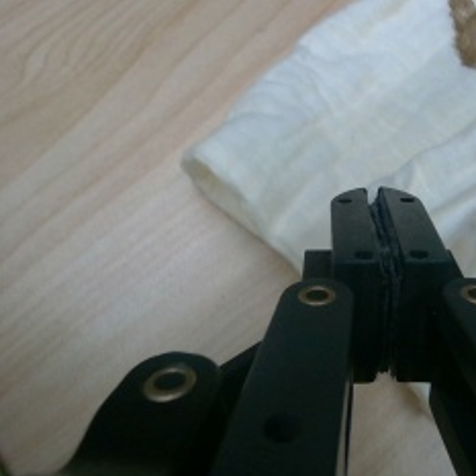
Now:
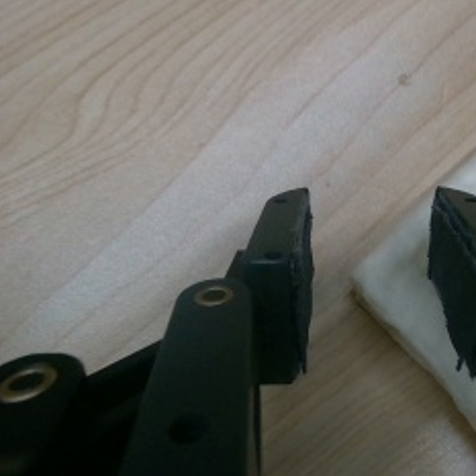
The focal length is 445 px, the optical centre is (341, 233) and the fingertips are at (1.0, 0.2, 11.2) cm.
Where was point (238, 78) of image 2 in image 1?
[140, 36]
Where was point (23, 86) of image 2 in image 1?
out of view
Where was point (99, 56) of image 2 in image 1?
[40, 29]
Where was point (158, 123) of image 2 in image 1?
[83, 69]
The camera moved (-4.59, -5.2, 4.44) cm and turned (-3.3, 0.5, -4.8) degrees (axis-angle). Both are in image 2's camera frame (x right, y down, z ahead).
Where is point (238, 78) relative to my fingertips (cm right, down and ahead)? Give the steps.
Same point in image 1: (140, 36)
Lens distortion: small
Without the rotation = (140, 36) rotated by (3.3, -0.5, 4.8) degrees = (148, -13)
Shift in y = -13 − 78 = -91 px
Pixels from centre = -13 − 233 = -246 px
Depth = (focal length × move down − pixels from centre × move ahead) ÷ shift = (445 × (-5.2) − (-246) × 4.44) ÷ (-91) = (-2314 − (-1092.24)) ÷ (-91) = -1221.76 ÷ (-91) = 13.4 cm
Right of the camera = (x − centre x) × depth ÷ focal length = (238 − 341) × 13.4 ÷ 445 = -3.1 cm
Down from the camera = (y − centre y) × depth ÷ focal length = (78 − 233) × 13.4 ÷ 445 = -4.7 cm
From the fingertips = (right, down, depth) − fingertips = (-3.1, -4.7, 13.4) − (1.0, 0.2, 11.2) = (-4.1, -4.9, 2.2) cm
Would the fingertips close on that exact spot? no
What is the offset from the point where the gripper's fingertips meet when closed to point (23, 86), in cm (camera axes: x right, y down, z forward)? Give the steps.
Same point in image 1: out of view, so can't triangulate
Estimated depth ≈ 12.6 cm
Right of the camera = (x − centre x) × depth ÷ focal length = (23 − 341) × 12.6 ÷ 445 = -9.0 cm
Down from the camera = (y − centre y) × depth ÷ focal length = (86 − 233) × 12.6 ÷ 445 = -4.2 cm
From the fingertips = (right, down, depth) − fingertips = (-9.0, -4.2, 12.6) − (1.0, 0.2, 11.2) = (-10.0, -4.4, 1.4) cm
Would the fingertips close on that exact spot? no
